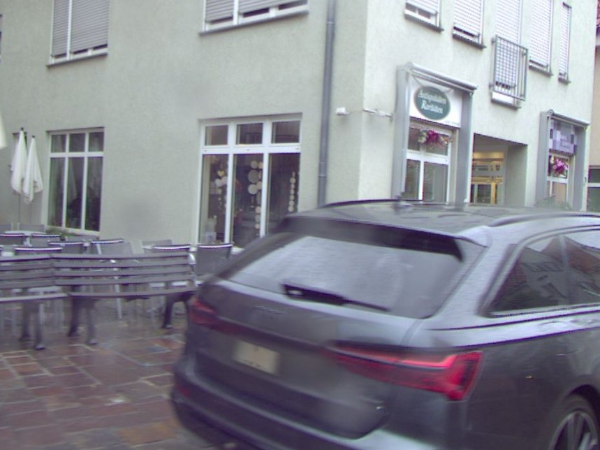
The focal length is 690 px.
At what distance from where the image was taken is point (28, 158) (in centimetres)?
1390

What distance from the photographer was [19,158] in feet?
46.4

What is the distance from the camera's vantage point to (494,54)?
1214 cm

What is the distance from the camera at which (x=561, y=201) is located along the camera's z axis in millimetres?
14875

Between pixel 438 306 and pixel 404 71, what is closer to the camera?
pixel 438 306

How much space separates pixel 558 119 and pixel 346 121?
248 inches

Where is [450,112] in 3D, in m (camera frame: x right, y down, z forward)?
(2.27, -1.68, 10.91)

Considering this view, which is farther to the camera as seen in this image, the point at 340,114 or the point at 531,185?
the point at 531,185

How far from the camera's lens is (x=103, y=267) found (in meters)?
8.01

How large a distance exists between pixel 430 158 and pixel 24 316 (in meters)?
7.07

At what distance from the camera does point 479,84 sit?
11685mm

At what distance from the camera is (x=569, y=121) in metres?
14.2

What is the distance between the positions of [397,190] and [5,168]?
9885 mm

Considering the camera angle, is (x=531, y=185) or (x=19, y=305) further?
(x=531, y=185)

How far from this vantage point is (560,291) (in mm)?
3400

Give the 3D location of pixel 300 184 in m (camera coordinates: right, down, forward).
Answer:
(-0.02, -0.55, 9.61)

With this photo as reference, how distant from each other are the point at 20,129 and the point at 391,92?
30.0 ft

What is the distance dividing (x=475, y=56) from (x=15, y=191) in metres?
9.42

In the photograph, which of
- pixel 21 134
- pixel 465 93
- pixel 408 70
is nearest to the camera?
pixel 408 70

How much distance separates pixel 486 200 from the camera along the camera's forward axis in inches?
530

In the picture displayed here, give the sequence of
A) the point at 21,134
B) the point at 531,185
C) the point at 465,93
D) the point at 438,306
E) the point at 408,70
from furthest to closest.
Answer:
the point at 21,134 > the point at 531,185 > the point at 465,93 > the point at 408,70 > the point at 438,306

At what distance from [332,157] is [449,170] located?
261 centimetres

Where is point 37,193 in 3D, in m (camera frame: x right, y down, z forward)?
(-5.58, -0.64, 14.02)
